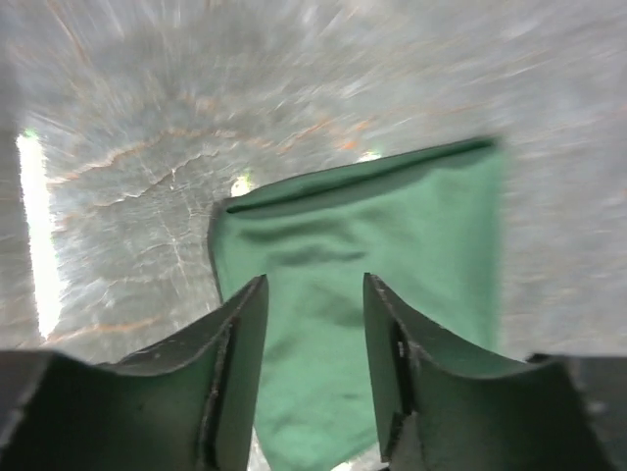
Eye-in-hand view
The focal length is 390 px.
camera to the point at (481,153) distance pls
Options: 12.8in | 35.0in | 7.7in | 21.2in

12.8in

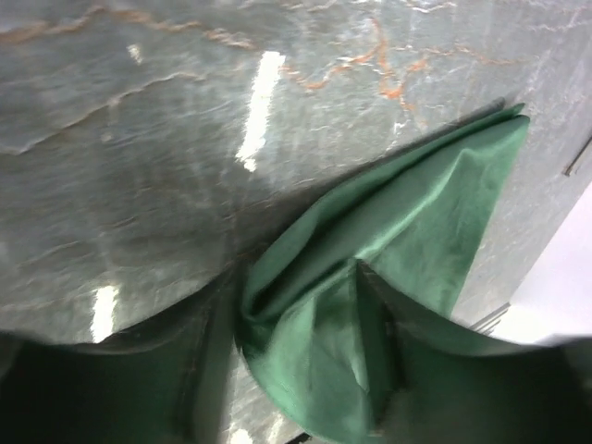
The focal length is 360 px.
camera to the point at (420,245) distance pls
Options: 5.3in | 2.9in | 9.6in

9.6in

